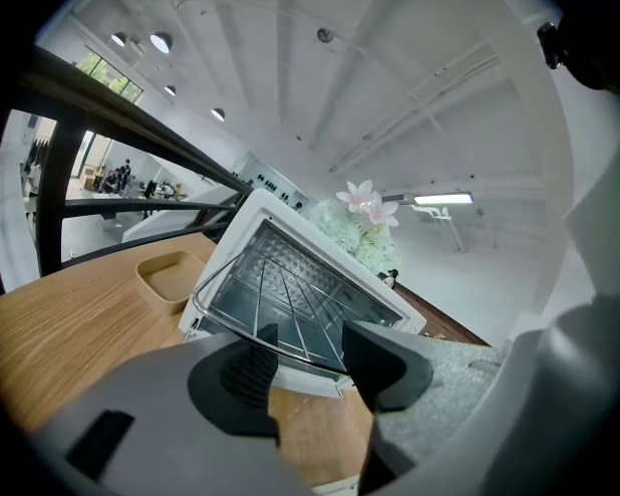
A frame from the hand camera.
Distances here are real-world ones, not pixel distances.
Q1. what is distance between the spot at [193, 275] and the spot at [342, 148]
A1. 15.7 feet

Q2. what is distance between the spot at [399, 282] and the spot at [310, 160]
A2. 16.6 feet

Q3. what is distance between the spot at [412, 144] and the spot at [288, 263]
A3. 10.7 feet

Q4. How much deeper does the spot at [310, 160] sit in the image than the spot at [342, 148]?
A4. 4.4 feet

